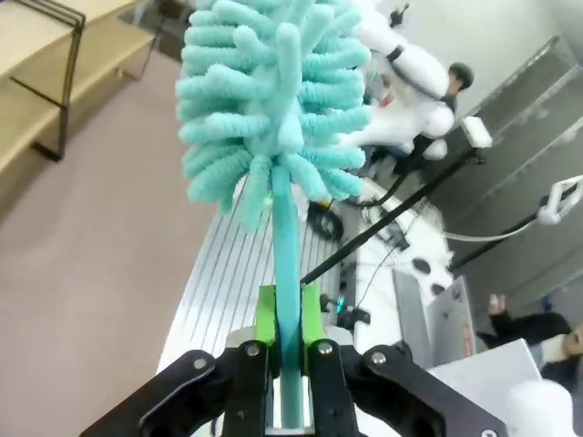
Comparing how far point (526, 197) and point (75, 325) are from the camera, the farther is point (526, 197).
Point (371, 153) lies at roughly 2.75 meters from the camera.
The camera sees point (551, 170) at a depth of 2.27 meters.
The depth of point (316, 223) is 1.22 meters.
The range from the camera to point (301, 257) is 1.10 meters.
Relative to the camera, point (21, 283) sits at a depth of 0.45 meters.
